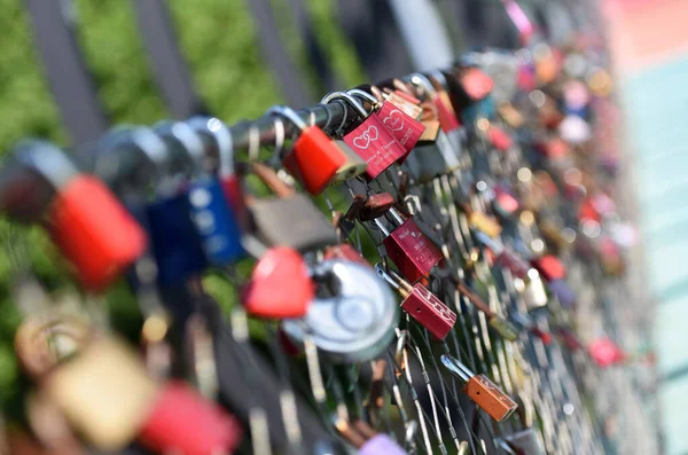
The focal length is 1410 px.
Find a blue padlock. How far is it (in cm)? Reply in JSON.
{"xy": [205, 198], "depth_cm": 64.6}
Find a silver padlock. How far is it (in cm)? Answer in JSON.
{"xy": [348, 313], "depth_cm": 72.8}
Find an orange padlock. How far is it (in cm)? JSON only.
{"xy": [311, 154], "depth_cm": 74.7}
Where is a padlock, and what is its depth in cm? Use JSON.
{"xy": [84, 218], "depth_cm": 58.5}
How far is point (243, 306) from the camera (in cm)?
66.4
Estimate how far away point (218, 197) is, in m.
0.65
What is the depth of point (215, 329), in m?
0.68
